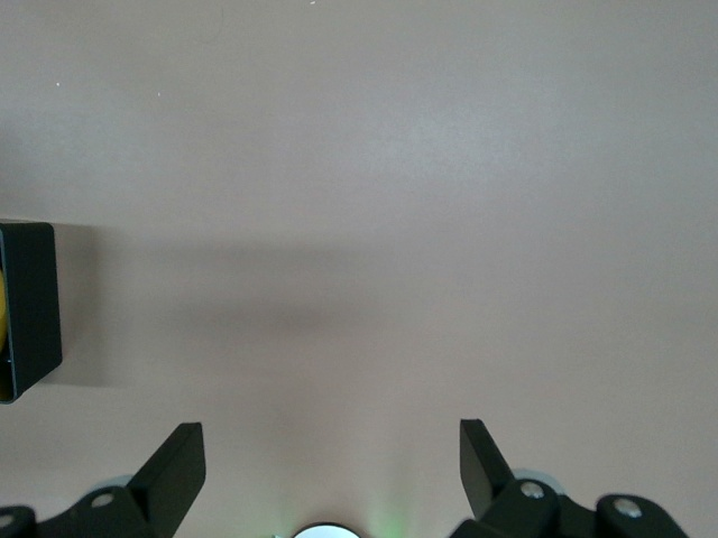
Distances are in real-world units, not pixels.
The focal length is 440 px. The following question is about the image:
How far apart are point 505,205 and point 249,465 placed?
57.0 cm

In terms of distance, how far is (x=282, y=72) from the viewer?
22.96 inches

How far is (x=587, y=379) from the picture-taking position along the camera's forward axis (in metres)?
0.659

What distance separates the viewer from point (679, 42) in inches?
22.15

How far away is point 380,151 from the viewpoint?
0.600 meters

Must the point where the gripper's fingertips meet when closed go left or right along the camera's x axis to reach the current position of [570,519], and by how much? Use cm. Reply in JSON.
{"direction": "right", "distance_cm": 5.9}

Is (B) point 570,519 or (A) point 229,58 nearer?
(B) point 570,519

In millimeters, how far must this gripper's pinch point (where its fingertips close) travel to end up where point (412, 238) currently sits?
479

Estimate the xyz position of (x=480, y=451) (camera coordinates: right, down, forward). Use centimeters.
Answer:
(3.4, 5.2, 12.5)

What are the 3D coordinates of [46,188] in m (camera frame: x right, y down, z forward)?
(-0.456, -0.119, 0.622)

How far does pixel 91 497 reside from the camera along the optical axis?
0.105 m

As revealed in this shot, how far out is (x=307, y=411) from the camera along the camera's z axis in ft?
2.237

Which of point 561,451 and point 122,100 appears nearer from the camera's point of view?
point 122,100

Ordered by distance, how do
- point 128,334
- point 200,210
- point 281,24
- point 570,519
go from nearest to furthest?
point 570,519 → point 281,24 → point 200,210 → point 128,334

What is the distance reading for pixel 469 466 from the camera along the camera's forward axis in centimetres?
13.9

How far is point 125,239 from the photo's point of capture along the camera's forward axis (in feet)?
2.080

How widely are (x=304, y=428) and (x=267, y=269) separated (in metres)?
0.262

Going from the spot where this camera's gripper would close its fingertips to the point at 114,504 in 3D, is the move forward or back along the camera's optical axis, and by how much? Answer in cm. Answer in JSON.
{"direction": "back", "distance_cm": 6.3}

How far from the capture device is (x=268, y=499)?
2.345 feet

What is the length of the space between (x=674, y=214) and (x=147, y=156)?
0.749 meters

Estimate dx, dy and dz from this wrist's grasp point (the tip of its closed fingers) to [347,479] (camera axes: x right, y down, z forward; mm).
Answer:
(-13, 280, 540)

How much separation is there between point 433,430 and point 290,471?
9.55 inches

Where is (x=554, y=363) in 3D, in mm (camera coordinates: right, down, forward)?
(292, 141, 655)

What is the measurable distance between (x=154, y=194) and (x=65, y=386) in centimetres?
34.6

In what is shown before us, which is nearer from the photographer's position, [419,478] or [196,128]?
[196,128]

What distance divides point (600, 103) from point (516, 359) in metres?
0.378

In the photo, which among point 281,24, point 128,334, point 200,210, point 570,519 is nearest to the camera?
point 570,519
